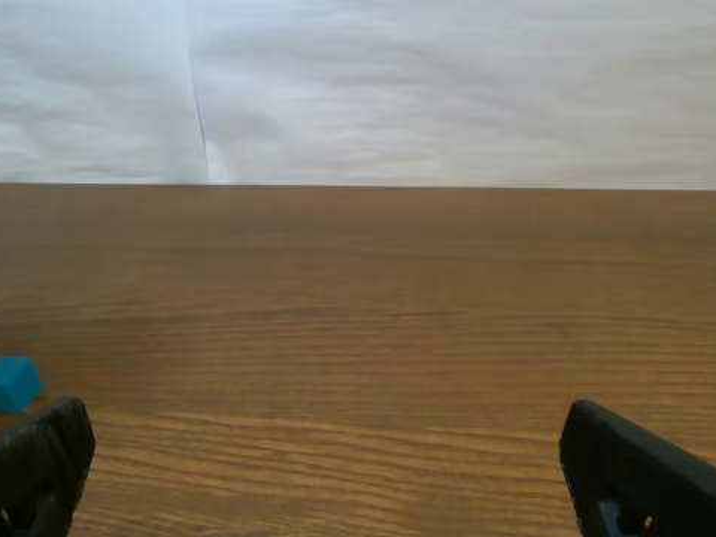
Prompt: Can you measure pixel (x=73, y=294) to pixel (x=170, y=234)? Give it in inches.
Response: 4.9 inches

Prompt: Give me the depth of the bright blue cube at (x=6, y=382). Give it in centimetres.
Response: 30.3 centimetres

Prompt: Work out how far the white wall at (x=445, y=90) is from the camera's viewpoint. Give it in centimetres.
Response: 56.5 centimetres

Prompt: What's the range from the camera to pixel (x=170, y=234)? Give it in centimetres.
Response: 52.2 centimetres

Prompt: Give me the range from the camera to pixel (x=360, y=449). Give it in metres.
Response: 0.294 metres

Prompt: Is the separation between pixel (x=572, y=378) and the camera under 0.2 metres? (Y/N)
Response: N

